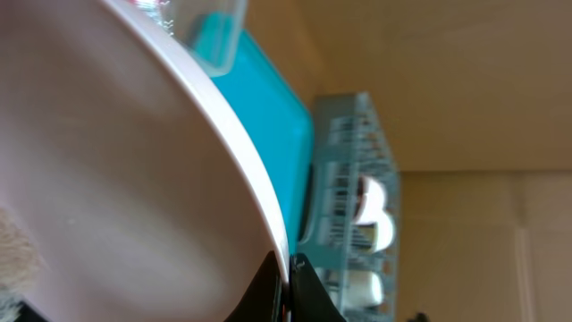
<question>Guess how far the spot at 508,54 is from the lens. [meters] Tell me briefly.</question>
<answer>The spot at 508,54 is at a depth of 0.584 m.</answer>
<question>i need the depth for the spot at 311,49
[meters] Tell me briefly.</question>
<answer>The spot at 311,49 is at a depth of 0.637 m.</answer>
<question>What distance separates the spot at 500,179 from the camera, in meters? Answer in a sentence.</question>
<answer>The estimated depth of the spot at 500,179 from the camera is 1.020 m.</answer>
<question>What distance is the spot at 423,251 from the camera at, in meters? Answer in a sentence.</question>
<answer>From where the picture was taken, the spot at 423,251 is about 1.035 m away.</answer>
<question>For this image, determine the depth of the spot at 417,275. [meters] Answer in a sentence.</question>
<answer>The image puts the spot at 417,275 at a depth of 1.010 m.</answer>
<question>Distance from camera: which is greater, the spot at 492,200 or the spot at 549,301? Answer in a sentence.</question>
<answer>Of the pair the spot at 492,200 and the spot at 549,301, the one farther out is the spot at 492,200.</answer>
